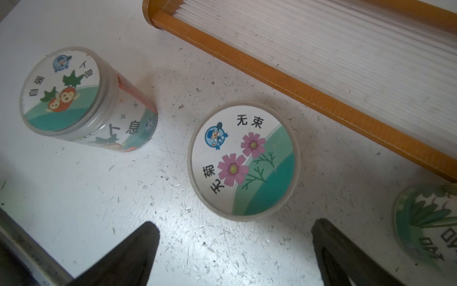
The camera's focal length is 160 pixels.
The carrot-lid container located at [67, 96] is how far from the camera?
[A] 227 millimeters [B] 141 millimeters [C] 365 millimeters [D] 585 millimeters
[B]
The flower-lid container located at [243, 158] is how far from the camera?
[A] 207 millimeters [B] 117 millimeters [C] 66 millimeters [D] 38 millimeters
[B]
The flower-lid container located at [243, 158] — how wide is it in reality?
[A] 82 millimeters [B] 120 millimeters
[A]
